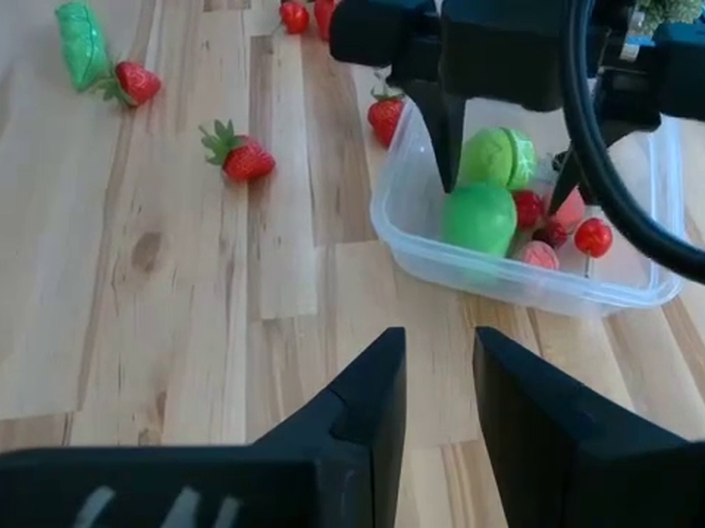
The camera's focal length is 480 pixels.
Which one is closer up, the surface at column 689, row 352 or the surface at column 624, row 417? the surface at column 624, row 417
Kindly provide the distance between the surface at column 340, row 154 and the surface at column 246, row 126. about 8 cm
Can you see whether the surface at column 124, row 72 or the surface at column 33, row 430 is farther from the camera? the surface at column 124, row 72
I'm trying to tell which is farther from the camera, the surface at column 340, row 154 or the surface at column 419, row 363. the surface at column 340, row 154
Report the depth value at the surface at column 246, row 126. about 37 cm
